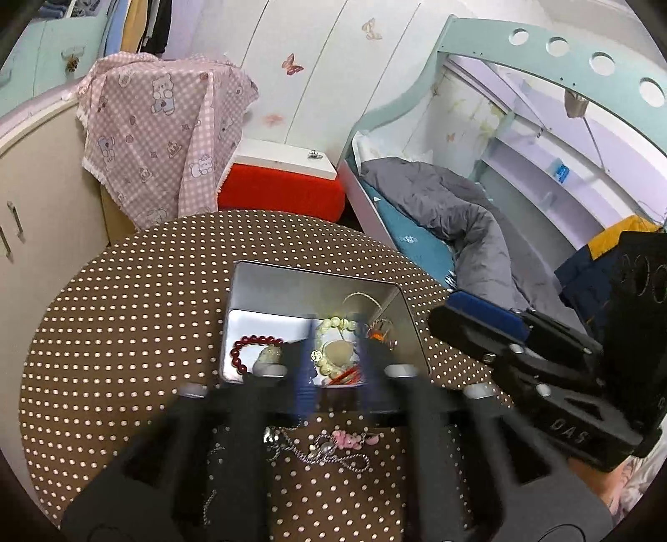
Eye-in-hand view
How far is point (274, 192) away from point (524, 89)? (Unit: centimetres) Just the number. 208.7
i need the depth for the pink checked cloth
(Unit: centimetres) Just the number. Not visible? Then just say "unknown". 57.1
Point to a silver tin. Not visible? Then just say "unknown". (317, 288)
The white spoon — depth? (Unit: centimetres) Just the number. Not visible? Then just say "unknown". unknown
In this photo, does the bed near (438, 234) lie less than 60 centimetres from the point the shot was taken from? Answer yes or no. Not visible? Then just say "unknown". no
